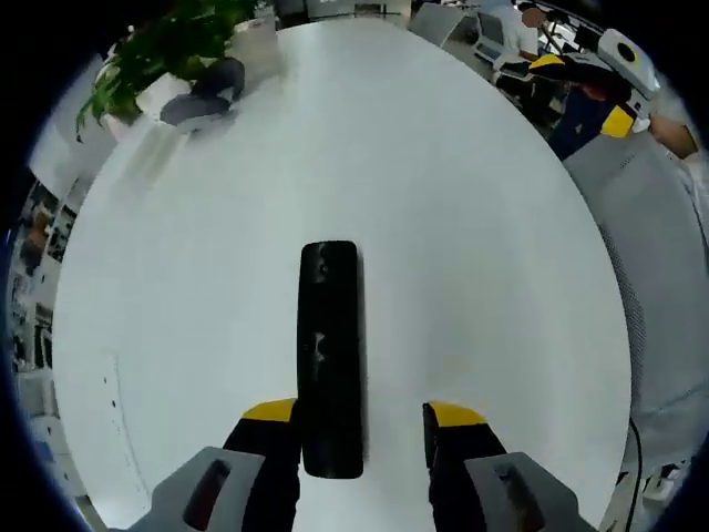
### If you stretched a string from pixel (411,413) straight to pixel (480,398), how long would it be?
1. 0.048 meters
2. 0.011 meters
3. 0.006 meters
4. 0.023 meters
1. 0.048 meters

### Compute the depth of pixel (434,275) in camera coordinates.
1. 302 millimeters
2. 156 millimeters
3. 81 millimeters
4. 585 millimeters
2. 156 millimeters

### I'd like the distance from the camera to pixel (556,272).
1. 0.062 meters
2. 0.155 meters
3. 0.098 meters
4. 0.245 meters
2. 0.155 meters

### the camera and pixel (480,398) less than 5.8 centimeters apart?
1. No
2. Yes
1. No

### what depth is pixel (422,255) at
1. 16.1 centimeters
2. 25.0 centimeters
1. 16.1 centimeters

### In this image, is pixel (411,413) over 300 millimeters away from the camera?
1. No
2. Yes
1. No

